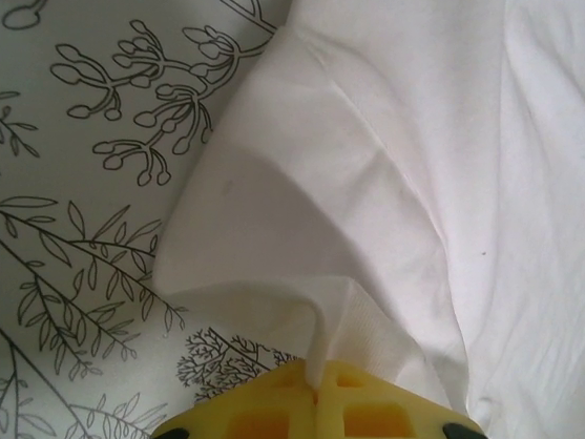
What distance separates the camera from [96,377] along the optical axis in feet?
0.306

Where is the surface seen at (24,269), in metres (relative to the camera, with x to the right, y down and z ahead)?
(-0.051, 0.010, 0.079)

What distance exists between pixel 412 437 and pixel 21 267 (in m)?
0.076

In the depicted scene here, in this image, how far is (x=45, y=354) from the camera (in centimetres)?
8.6

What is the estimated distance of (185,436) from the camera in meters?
0.062

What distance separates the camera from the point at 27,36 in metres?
0.070

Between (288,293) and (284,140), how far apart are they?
42 millimetres

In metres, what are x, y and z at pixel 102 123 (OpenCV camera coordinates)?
(-0.036, -0.018, 0.080)

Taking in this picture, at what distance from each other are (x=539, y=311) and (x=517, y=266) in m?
0.067

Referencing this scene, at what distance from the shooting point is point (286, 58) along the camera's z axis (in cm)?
9.9

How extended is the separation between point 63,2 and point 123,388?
0.269 ft

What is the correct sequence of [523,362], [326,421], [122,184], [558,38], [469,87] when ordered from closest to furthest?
[326,421], [122,184], [469,87], [558,38], [523,362]

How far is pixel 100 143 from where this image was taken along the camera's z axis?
0.081 m

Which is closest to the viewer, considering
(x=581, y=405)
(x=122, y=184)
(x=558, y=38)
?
(x=122, y=184)

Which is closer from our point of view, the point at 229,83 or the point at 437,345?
the point at 229,83

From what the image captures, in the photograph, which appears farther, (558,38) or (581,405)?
(581,405)

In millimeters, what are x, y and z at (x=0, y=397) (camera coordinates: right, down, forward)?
(-59, 36, 83)

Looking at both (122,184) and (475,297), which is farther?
(475,297)

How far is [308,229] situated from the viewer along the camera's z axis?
0.379 feet

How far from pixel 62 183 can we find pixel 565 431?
513 millimetres

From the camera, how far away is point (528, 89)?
6.70 inches

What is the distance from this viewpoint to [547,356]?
29.6cm

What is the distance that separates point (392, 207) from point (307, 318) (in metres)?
0.047
